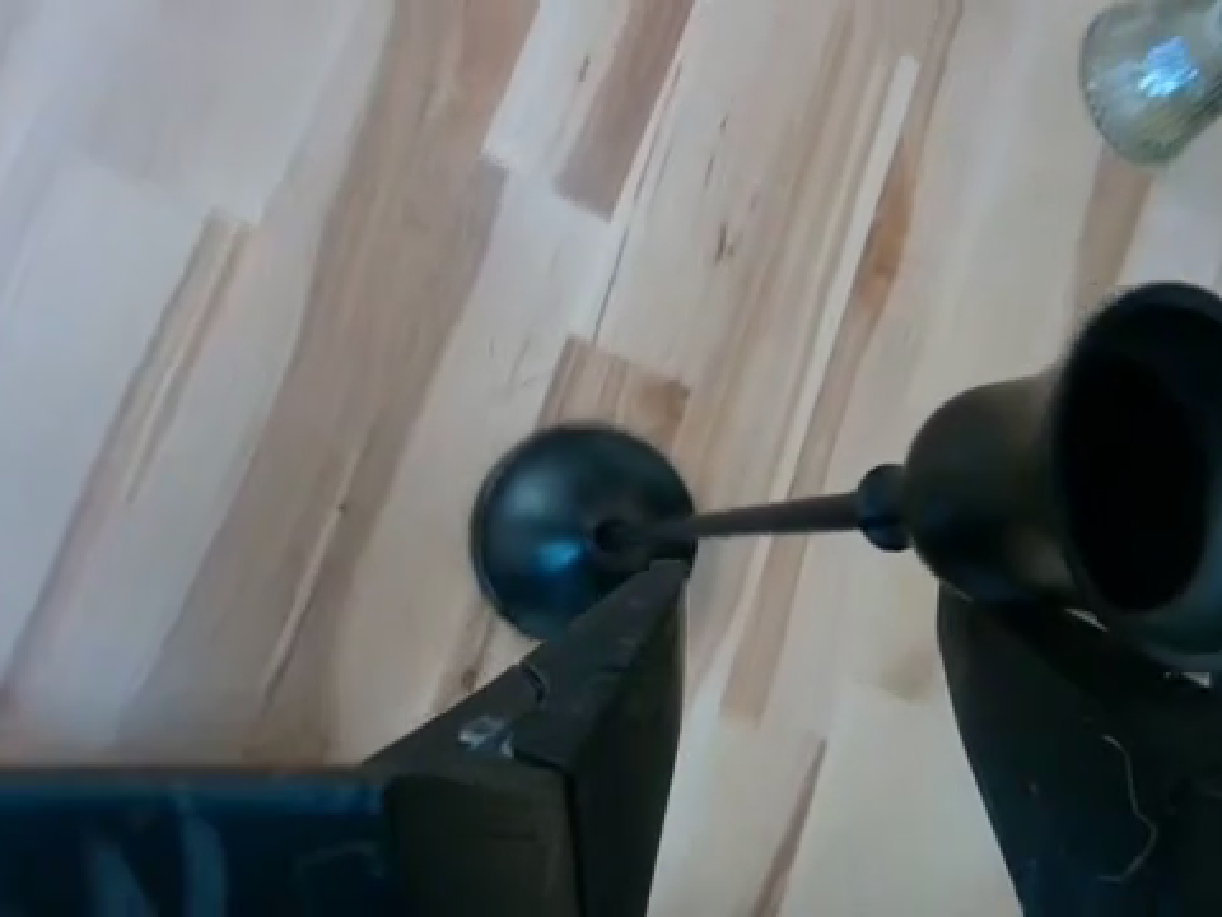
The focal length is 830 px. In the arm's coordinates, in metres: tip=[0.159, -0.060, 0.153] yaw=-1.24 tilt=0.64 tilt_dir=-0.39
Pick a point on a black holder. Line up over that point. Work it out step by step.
Black holder: pixel (1095, 492)
Where the gripper would land: (549, 589)
Gap right in the picture ~ 0.015 m
Gap up in the picture ~ 0.013 m
Picture right, in the arm's axes = (cos(yaw), sin(yaw)) = (cos(-1.24), sin(-1.24)) = (0.325, -0.946)
Picture up, in the arm's axes = (-sin(yaw), cos(yaw)) = (0.946, 0.325)
Move = gap right * picture right + gap up * picture up = 0.015 * (0.325, -0.946) + 0.013 * (0.946, 0.325) = (0.017, -0.010) m
Target = tip + move = (0.159, -0.060) + (0.017, -0.010) = (0.176, -0.070) m
Length of the move = sqrt(0.017**2 + (-0.010)**2) = 0.01972 m
Lined up already (within 0.02 m)? 0.01972 < 0.02, so yes
